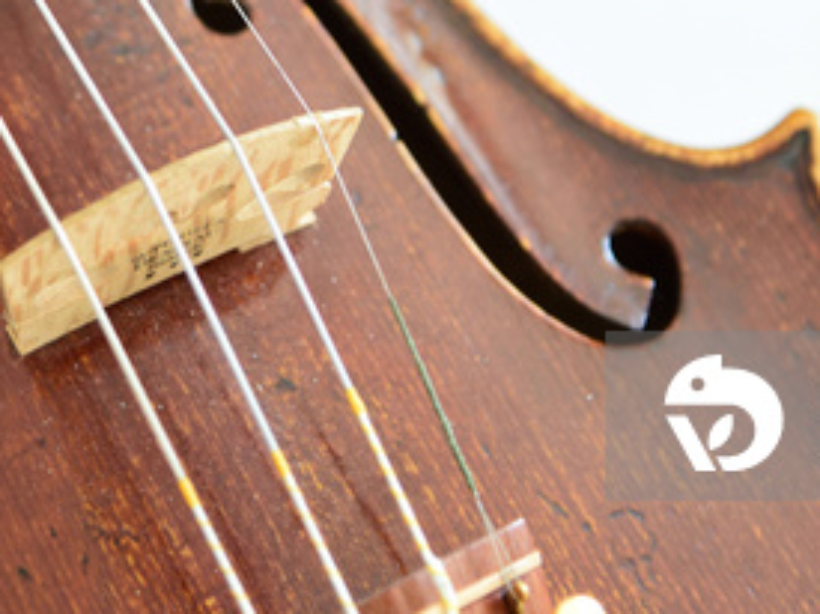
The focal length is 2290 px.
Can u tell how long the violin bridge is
about 4 centimetres
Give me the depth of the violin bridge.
about 24 centimetres
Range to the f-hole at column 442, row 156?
about 27 centimetres
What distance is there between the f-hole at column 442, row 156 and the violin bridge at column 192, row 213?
about 4 centimetres
